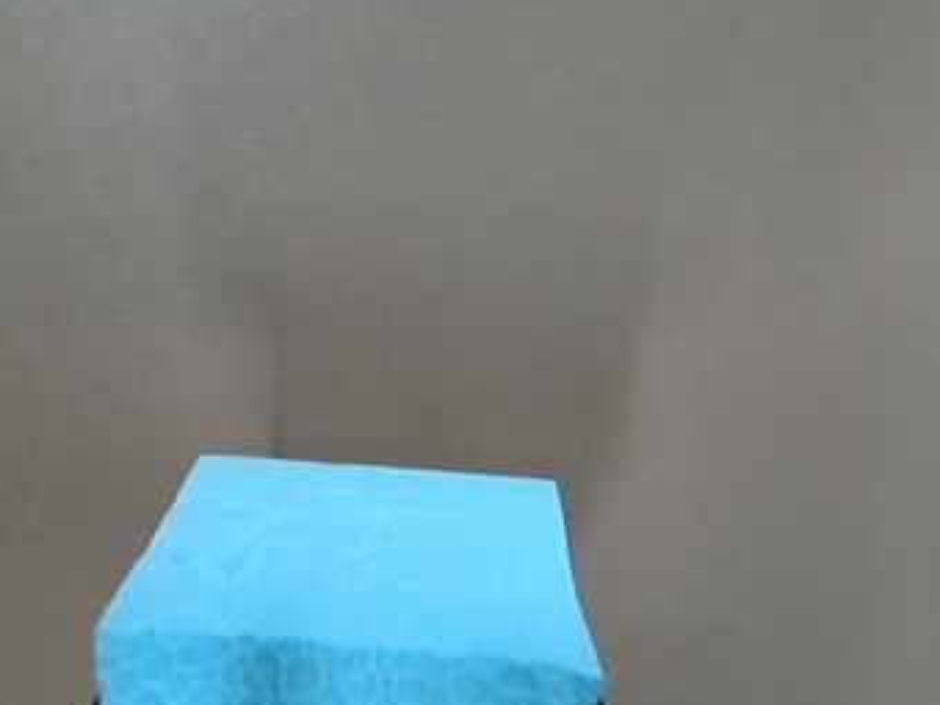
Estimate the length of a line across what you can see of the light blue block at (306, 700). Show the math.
Real size: about 5.6 cm
Endpoints: (100, 700), (595, 700)
Size in pixels = 595 - 100 = 495 px
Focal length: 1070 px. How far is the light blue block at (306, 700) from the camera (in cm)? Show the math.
Distance from the camera = focal length * real size / size in pixels = 1070 * 5.6 / 495 = 12.1 cm
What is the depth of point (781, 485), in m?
0.22
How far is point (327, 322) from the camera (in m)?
0.21
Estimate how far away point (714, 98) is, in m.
0.21
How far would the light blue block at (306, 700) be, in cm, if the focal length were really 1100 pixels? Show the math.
Distance from the camera = focal length * real size / size in pixels = 1100 * 5.6 / 495 = 12.4 cm
